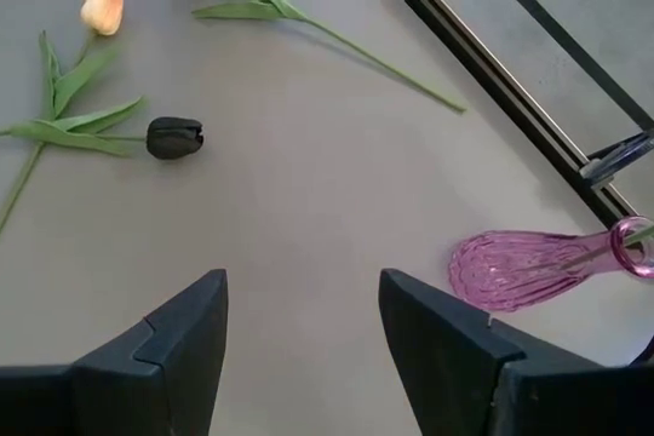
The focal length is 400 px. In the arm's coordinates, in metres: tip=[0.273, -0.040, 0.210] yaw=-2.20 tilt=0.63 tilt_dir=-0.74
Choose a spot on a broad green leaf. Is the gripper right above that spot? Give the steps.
Broad green leaf: pixel (91, 122)
Going straight down, the gripper lands at: (267, 310)
Error right in the picture ≈ -0.151 m
Error up in the picture ≈ 0.152 m
Picture right, in the arm's axes = (cos(yaw), sin(yaw)) = (cos(-2.20), sin(-2.20)) = (-0.589, -0.808)
Picture up, in the arm's axes = (-sin(yaw), cos(yaw)) = (0.808, -0.589)
Move = error right × picture right + error up × picture up = -0.151 × (-0.589, -0.808) + 0.152 × (0.808, -0.589) = (0.212, 0.032) m
Goal = tip + move = (0.273, -0.040) + (0.212, 0.032) = (0.485, -0.008) m
Distance to move = √(0.212² + 0.032²) = 0.214 m
Lined up (within 0.02 m)? 0.214 ≥ 0.02, so no
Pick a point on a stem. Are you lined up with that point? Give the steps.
Stem: pixel (320, 26)
Going straight down, the gripper lands at: (267, 310)
Error right in the picture ≈ 0.050 m
Error up in the picture ≈ 0.276 m
Picture right, in the arm's axes = (cos(yaw), sin(yaw)) = (cos(-2.20), sin(-2.20)) = (-0.589, -0.808)
Picture up, in the arm's axes = (-sin(yaw), cos(yaw)) = (0.808, -0.589)
Move = error right × picture right + error up × picture up = 0.050 × (-0.589, -0.808) + 0.276 × (0.808, -0.589) = (0.194, -0.203) m
Goal = tip + move = (0.273, -0.040) + (0.194, -0.203) = (0.467, -0.243) m
Distance to move = √(0.194² + (-0.203)²) = 0.281 m
Lined up (within 0.02 m)? 0.281 ≥ 0.02, so no
